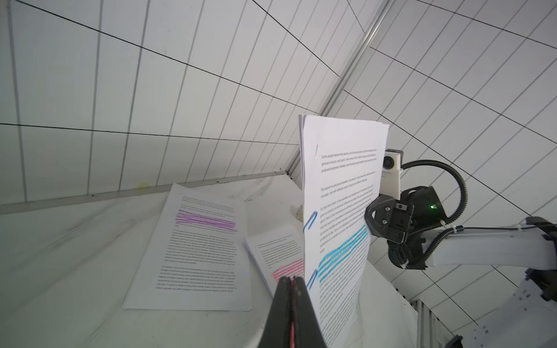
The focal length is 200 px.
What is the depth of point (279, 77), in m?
0.587
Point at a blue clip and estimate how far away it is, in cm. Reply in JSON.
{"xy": [314, 215], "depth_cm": 16.7}
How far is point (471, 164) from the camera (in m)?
0.583
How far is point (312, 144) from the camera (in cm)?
14.8
